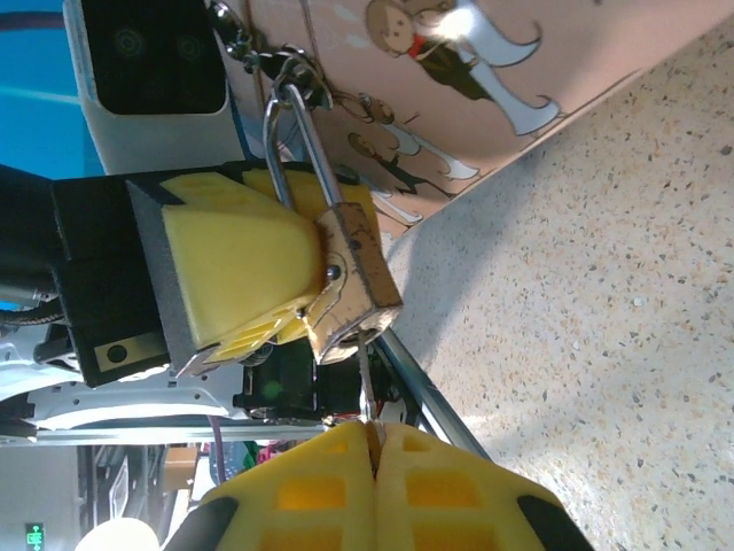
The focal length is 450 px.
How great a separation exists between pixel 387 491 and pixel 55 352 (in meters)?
0.279

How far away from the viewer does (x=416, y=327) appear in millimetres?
419

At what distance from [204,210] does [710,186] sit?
0.551 feet

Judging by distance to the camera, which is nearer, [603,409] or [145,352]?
[145,352]

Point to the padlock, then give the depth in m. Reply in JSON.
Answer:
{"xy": [350, 270], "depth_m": 0.089}

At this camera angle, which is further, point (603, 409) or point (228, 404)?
point (228, 404)

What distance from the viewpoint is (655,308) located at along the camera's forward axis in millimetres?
175

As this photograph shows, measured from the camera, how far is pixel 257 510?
61 mm

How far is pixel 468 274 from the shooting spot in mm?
329

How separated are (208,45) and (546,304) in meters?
0.196

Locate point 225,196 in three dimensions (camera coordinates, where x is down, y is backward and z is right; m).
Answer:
(-0.020, -0.107, -0.034)

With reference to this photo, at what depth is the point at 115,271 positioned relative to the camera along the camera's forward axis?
0.142 m

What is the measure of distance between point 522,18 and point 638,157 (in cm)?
15.1

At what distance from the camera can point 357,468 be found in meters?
0.071

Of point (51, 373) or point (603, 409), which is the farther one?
point (51, 373)

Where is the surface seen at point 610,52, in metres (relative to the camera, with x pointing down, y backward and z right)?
(-0.033, -0.064, 0.035)

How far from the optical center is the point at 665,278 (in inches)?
6.73

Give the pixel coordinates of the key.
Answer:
(365, 373)

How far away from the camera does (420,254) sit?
42.5 cm
